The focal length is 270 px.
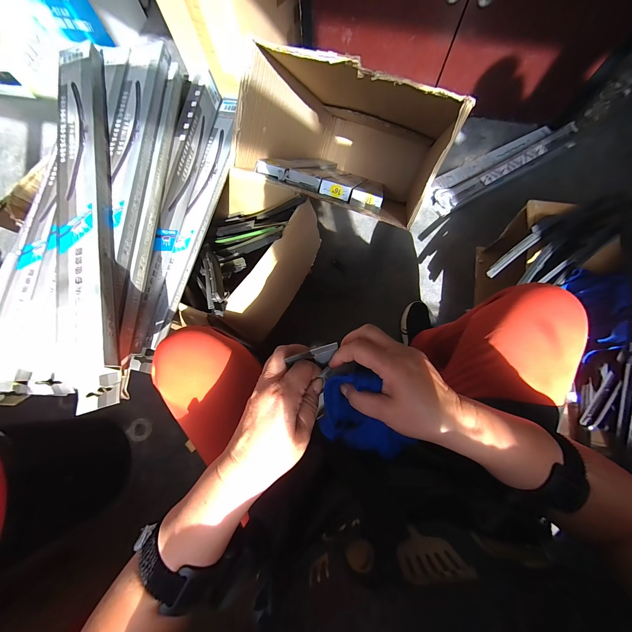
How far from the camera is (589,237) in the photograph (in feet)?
1.82

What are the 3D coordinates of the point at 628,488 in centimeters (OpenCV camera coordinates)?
(26.3, 14.5, 22.3)

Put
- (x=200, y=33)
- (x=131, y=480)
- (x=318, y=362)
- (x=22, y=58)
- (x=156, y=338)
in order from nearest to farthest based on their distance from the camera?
(x=318, y=362) < (x=156, y=338) < (x=131, y=480) < (x=200, y=33) < (x=22, y=58)

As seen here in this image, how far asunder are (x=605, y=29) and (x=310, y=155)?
854mm

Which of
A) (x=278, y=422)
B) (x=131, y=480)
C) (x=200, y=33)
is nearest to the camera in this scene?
(x=278, y=422)

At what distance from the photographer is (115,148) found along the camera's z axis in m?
0.40

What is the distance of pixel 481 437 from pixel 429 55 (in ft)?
3.76

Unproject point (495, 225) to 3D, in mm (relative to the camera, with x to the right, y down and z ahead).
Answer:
(648, -328, 958)

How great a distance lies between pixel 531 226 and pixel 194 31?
1138 millimetres

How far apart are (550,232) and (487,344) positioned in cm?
41.0

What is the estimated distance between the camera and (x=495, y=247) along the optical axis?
799 mm

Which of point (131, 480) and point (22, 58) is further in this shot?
point (22, 58)

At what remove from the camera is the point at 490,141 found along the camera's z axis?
0.98m

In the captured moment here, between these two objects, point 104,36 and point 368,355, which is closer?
point 368,355

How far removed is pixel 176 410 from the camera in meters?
0.35

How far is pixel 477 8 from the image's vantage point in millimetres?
739

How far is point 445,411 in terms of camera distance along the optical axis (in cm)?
21.7

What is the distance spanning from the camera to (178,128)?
456mm

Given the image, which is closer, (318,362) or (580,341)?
(318,362)

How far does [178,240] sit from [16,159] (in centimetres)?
116.7

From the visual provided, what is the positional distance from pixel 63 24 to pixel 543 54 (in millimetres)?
1737

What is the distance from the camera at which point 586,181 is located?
0.92 metres

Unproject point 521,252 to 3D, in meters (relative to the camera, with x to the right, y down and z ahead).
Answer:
(0.468, -0.145, 0.605)
